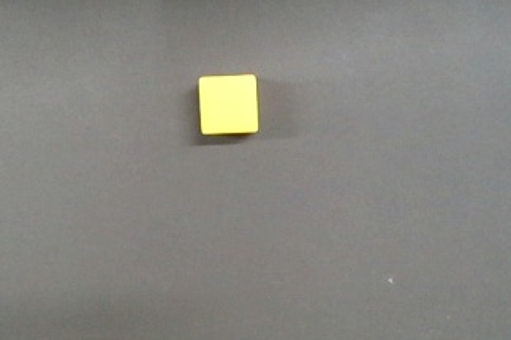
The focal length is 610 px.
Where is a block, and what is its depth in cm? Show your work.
Pixel: (228, 103)
Edge pixels: (227, 74), (230, 136)
Size in the image = √((230 - 227)² + (136 - 74)²) = 62 px
True size ≈ 5.4 cm
Distance from the camera = focal length × true size / size in the image = 610 × 5.4 / 62 = 53.1 cm
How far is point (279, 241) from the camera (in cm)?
59.7
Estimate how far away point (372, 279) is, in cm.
59.5
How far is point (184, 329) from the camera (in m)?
0.613
